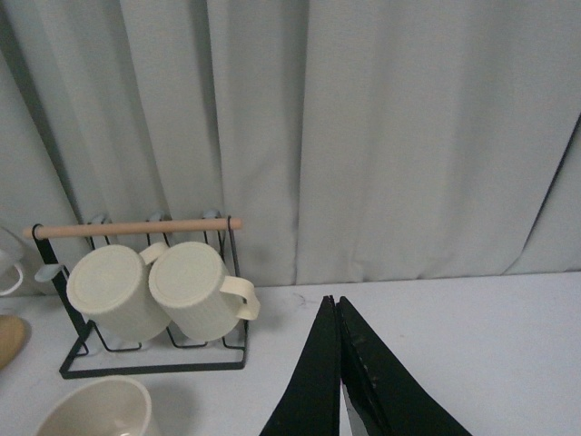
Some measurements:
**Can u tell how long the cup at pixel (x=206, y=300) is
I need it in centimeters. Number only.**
11.4

